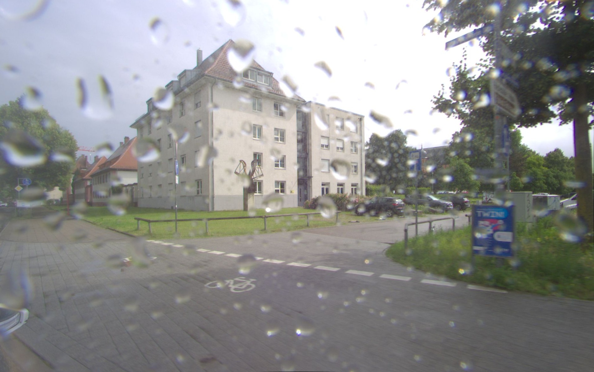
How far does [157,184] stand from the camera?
38508 millimetres

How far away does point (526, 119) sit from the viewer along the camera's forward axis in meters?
8.16

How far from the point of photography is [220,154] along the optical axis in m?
28.0

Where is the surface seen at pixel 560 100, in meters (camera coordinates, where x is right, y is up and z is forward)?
(6.26, 2.08, 7.23)

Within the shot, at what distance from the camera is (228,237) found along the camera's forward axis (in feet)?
37.7

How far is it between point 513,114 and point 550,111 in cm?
325

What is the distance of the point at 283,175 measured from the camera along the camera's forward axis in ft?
108

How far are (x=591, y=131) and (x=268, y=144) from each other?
26.8m

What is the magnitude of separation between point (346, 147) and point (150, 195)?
27.0 meters

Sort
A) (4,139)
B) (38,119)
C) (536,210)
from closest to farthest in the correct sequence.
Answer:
(536,210)
(4,139)
(38,119)

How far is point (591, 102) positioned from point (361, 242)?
7051mm

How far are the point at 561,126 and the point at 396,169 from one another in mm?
66040

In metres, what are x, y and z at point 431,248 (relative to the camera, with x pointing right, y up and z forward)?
(3.37, -1.37, 7.65)

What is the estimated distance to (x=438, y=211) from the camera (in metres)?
25.2

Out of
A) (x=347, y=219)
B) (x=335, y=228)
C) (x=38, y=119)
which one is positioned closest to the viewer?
(x=335, y=228)

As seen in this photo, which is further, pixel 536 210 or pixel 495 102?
pixel 536 210

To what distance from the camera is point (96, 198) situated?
238 ft

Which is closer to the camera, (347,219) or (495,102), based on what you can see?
(495,102)

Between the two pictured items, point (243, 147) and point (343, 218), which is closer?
point (343, 218)

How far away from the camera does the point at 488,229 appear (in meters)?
5.43

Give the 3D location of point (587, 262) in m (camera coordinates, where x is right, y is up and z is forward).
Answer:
(5.16, -1.21, 5.41)

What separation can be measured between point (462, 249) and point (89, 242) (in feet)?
39.5

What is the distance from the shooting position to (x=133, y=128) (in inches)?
1776
